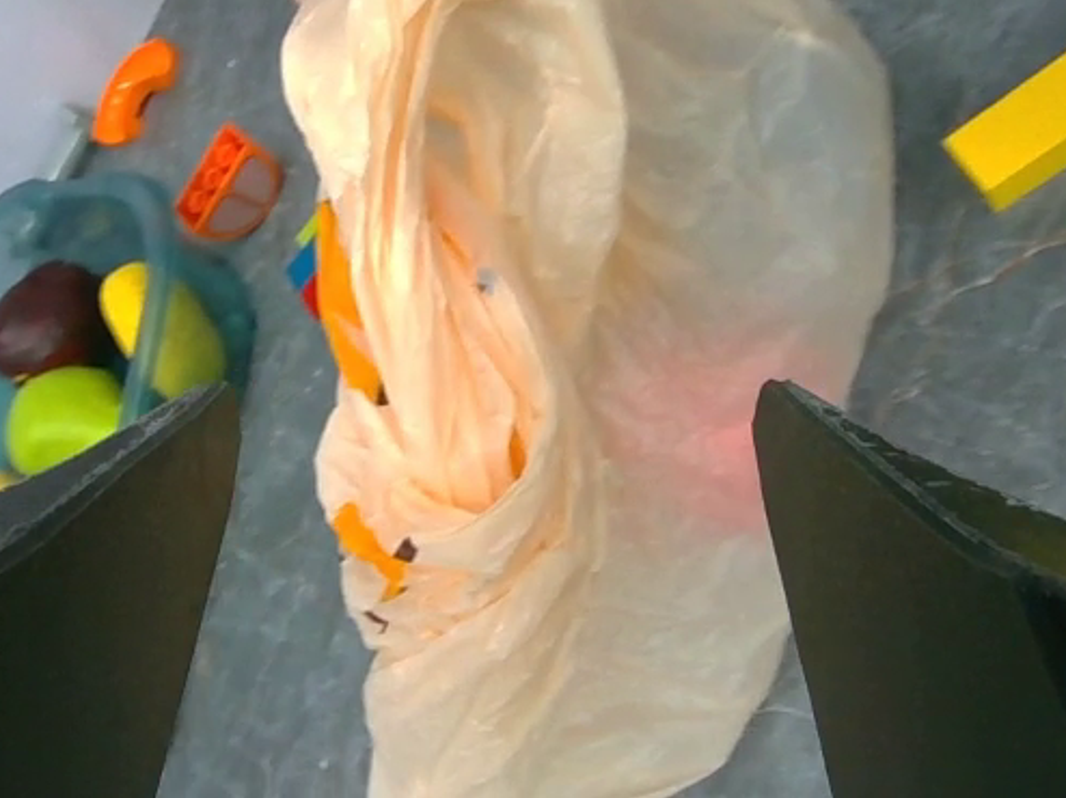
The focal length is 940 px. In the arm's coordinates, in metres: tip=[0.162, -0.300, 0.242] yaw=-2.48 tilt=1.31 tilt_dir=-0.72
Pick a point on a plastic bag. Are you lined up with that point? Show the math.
Plastic bag: pixel (585, 80)
Going straight down, the gripper lands at: (884, 531)
Offset right in the image ≈ -0.012 m
Offset up in the image ≈ 0.093 m
Image right, in the arm's axes = (cos(yaw), sin(yaw)) = (cos(-2.48), sin(-2.48)) = (-0.789, -0.614)
Image up, in the arm's axes = (-sin(yaw), cos(yaw)) = (0.614, -0.789)
Move = offset right * image right + offset up * image up = -0.012 * (-0.789, -0.614) + 0.093 * (0.614, -0.789) = (0.067, -0.066) m
New position = tip + move = (0.162, -0.300) + (0.067, -0.066) = (0.229, -0.366) m
Distance to move = sqrt(0.067^2 + (-0.066)^2) = 0.094 m
Lined up (within 0.02 m)? 0.094 >= 0.02, so no
